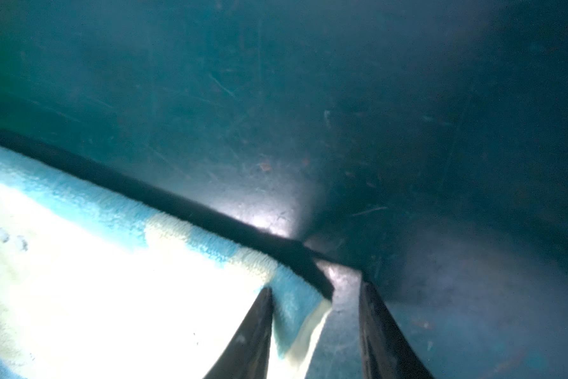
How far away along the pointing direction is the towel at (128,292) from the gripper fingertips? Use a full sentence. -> The approach-axis offset between the TCP and the towel at (128,292) is 1.8 cm.
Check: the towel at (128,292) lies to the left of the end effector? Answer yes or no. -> yes
